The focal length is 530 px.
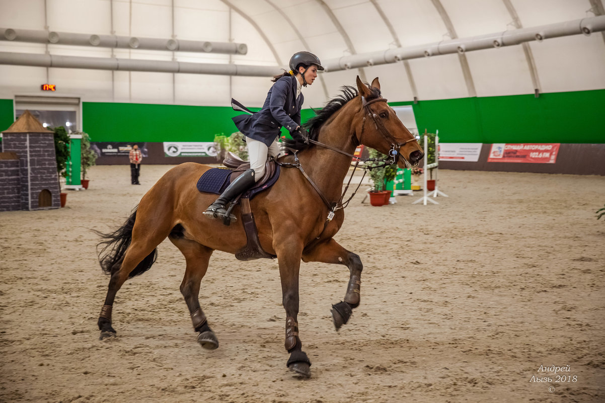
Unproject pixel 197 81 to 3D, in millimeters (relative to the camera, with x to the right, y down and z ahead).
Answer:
(-6564, -7488, 32719)

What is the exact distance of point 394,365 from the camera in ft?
12.7

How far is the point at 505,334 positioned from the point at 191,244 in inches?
113

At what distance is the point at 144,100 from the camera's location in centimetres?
3155

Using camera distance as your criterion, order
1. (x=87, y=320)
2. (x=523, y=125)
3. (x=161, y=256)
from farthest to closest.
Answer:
1. (x=523, y=125)
2. (x=161, y=256)
3. (x=87, y=320)

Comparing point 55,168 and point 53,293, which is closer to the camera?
point 53,293

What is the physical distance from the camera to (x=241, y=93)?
3394 cm

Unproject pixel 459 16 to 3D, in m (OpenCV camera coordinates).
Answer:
(6.96, -8.17, 23.25)

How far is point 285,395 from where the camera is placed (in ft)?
11.1

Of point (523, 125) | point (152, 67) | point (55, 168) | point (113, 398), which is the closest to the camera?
point (113, 398)

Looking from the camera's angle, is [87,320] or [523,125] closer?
[87,320]

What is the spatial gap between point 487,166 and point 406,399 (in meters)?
22.8

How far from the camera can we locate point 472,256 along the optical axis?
314 inches

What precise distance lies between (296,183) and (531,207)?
35.0 feet

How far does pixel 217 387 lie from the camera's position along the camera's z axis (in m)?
3.50

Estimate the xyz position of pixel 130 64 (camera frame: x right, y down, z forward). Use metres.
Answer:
(-9.29, -7.41, 28.33)

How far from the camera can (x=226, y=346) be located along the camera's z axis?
4.34 meters

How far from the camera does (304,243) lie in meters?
4.10

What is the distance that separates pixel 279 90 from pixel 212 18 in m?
30.5

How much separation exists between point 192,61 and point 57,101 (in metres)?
8.05

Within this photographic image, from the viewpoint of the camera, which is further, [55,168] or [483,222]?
[55,168]

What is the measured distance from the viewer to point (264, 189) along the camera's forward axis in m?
4.22

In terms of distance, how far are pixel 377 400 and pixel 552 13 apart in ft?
69.2
